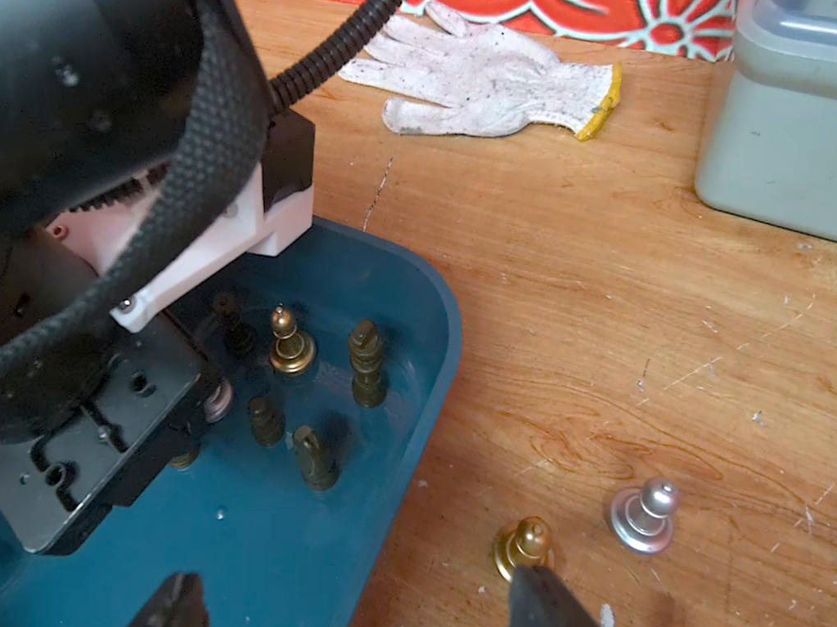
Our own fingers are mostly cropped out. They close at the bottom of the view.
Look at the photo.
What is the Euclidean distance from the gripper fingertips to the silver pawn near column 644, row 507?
166 millimetres.
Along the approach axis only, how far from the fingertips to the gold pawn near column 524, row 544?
81 millimetres.
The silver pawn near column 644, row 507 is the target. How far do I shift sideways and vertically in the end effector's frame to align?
111 millimetres to the right, 80 millimetres down.
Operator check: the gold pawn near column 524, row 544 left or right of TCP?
Right.
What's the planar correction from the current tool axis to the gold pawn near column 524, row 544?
61 millimetres to the right, 85 millimetres down.
